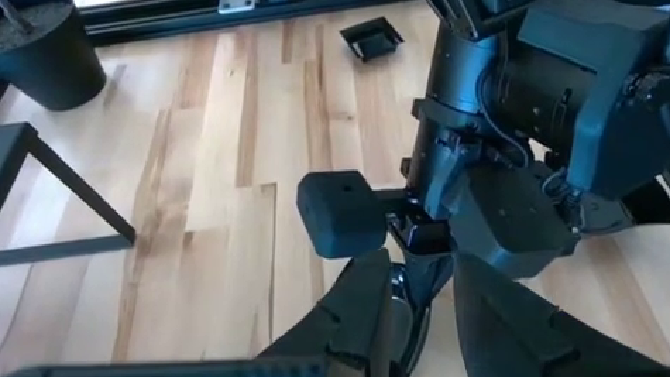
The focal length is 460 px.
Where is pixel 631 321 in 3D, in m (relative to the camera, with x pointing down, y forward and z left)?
(0.101, 0.321, -0.224)

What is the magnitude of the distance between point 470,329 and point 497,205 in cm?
15.3

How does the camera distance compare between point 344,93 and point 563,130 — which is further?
point 344,93

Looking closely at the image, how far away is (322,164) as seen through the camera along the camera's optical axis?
0.465 metres

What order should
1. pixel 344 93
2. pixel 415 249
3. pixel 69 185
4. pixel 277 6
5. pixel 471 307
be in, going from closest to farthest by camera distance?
pixel 471 307 → pixel 415 249 → pixel 69 185 → pixel 344 93 → pixel 277 6

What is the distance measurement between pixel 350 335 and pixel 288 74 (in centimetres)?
51.9

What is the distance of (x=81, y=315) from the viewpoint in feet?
1.357

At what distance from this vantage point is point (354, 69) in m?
0.541

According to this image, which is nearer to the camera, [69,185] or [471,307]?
[471,307]

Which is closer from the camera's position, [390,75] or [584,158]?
[584,158]

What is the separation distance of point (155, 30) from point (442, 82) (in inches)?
20.59

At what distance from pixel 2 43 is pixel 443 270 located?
1.724 feet

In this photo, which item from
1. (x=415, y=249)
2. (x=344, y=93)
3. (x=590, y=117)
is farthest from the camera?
(x=344, y=93)

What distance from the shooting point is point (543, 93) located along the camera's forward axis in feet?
0.631

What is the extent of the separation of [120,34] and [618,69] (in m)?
0.649

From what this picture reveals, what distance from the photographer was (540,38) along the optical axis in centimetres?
18.8

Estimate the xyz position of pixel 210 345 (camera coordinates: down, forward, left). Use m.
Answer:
(0.125, 0.375, 0.098)

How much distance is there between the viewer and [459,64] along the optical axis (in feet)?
0.755

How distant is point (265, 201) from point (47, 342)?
8.38 inches

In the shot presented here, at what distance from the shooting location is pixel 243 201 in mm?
455

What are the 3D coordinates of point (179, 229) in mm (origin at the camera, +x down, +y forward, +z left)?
(39, 449, 145)

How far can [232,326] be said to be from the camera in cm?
38.1

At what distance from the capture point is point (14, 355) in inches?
15.85
